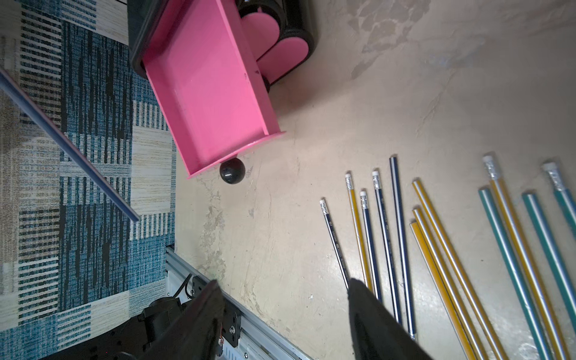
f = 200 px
Need to know if the surface at (373, 266) is further from the camera than the surface at (124, 236). (yes/no)
No

Calculate the distance from the surface at (124, 236) to the surface at (428, 50).
0.793 metres

Determine whether the surface at (428, 50) is positioned farther from the camera than the surface at (371, 80). (yes/no)
No

what depth is the surface at (333, 118) at
0.272 metres

What distance is there between the surface at (373, 266) and the surface at (46, 72)?
0.782 metres

Guess how far the surface at (152, 200) is from the lens.
0.653 metres

Is the surface at (46, 72) at less than 0.21 metres from the camera? (yes/no)
No

